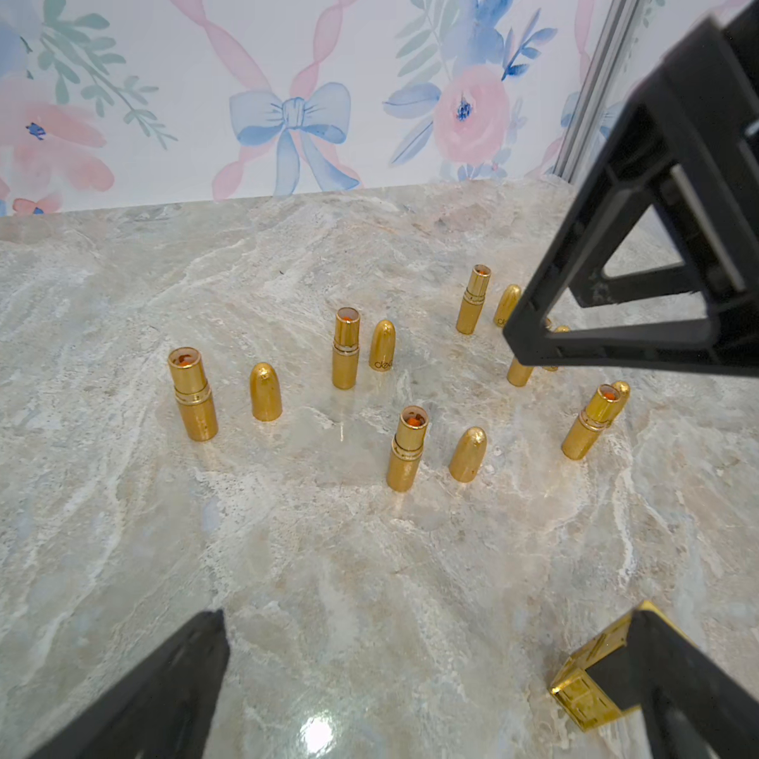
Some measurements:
Along the approach direction, how far is the gold tube seen at 193,393 past the fingertips (centimetres)? Format: JSON Answer: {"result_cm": 15.4}
Along the approach direction, how far is the gold lipstick seen at 345,349 past the fingertips (centimetres)? Format: JSON Answer: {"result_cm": 21.8}
Does the gold lipstick seen at 345,349 lie on the left-hand or right-hand side of the gripper? Format: JSON Answer: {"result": "left"}
How far to the side of the end effector does the gold tube seen at 193,393 lie (centimetres)? Format: JSON Positive means right. Answer: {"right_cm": -13.5}
